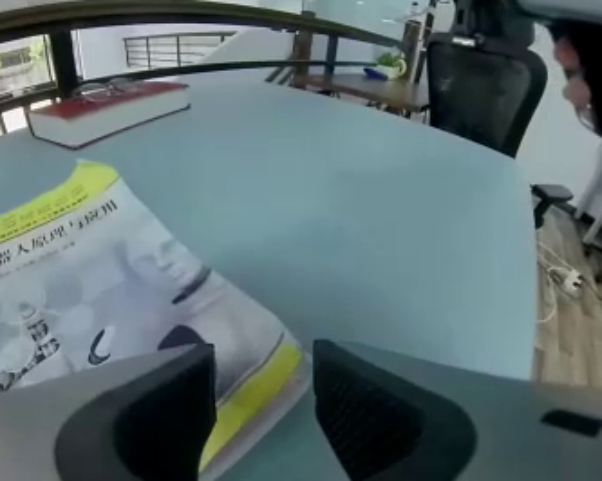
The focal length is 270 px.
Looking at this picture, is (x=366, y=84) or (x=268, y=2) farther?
(x=268, y=2)

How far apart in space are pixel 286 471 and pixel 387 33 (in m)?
5.18

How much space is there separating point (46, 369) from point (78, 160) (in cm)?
31.4

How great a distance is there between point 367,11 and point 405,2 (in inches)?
25.74

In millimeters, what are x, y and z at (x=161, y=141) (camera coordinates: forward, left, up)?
(349, 202, 144)

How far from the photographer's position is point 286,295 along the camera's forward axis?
176mm

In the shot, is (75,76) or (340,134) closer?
(340,134)

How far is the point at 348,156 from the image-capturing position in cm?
37.3

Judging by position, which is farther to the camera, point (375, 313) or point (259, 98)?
point (259, 98)

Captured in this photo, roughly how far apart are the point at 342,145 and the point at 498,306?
30.5cm

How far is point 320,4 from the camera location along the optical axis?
12.818 feet

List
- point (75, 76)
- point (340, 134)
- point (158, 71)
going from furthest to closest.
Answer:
point (158, 71)
point (75, 76)
point (340, 134)

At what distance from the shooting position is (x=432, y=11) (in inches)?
57.87

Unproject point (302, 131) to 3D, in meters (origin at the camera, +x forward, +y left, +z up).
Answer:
(0.437, -0.006, 0.184)

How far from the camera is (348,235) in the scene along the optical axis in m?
0.23

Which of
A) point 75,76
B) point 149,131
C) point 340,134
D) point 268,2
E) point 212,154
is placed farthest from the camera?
point 268,2

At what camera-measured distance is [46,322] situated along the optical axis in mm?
113

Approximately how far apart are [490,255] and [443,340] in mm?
124

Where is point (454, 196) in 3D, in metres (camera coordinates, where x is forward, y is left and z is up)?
(0.321, -0.193, 0.053)

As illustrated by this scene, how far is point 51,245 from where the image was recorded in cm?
15.6

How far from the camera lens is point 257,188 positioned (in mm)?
275

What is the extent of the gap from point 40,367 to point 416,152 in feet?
1.66

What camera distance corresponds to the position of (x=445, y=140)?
51.8 cm
